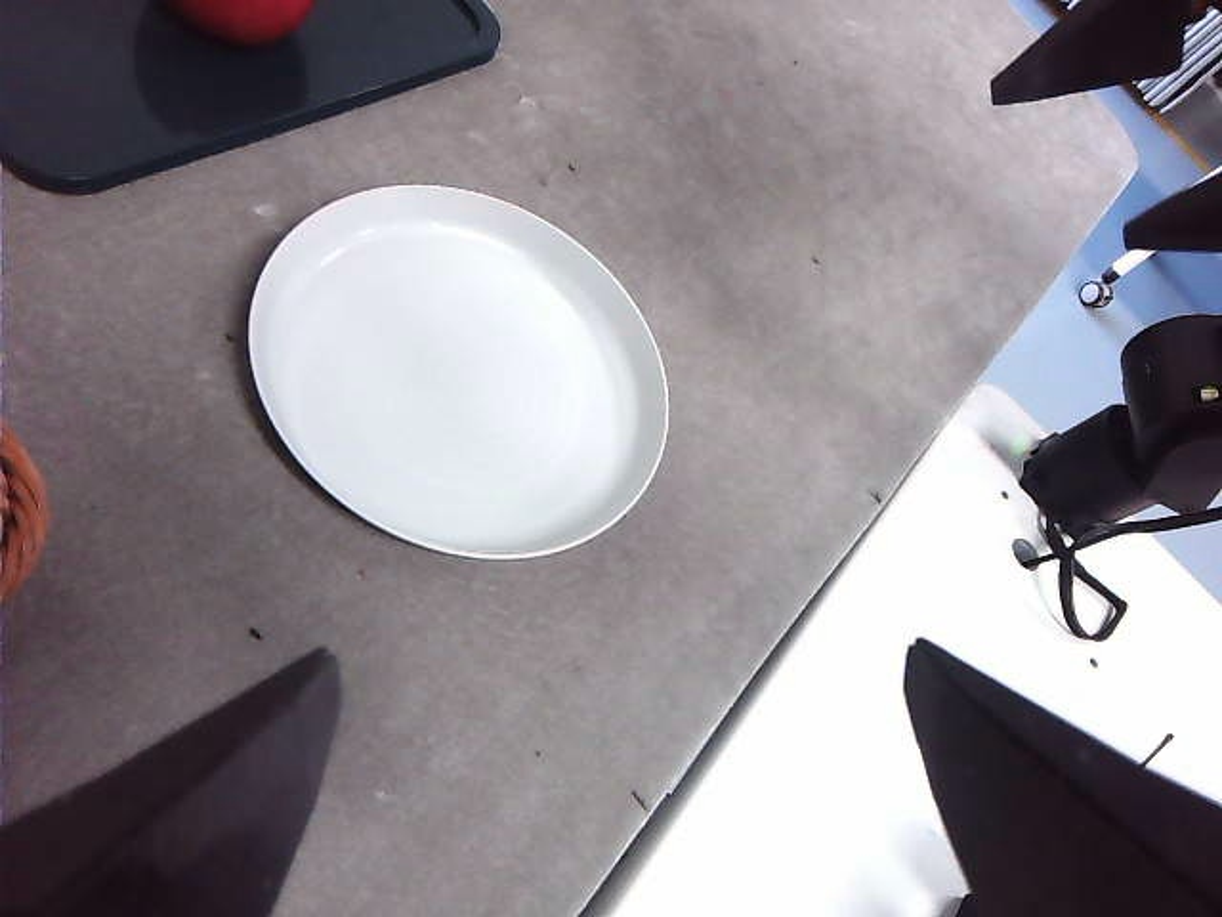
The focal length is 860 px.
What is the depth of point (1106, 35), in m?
0.315
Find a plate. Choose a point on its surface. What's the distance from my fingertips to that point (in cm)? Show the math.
Where the fingertips would meet: pixel (632, 667), depth ≈ 12.3 cm
Plate: pixel (459, 369), depth ≈ 39.4 cm
Ahead = object depth - fingertip depth = 39.4 - 12.3 = 27.1 cm
Right of the fingertips ≈ -7.7 cm
Down from the fingertips ≈ -7.1 cm
Total distance = √(ahead² + right² + down²) = √(27.1² + (-7.7)² + (-7.1)²) = 29.1 cm
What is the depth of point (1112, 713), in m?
0.491
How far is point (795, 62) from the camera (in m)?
0.644
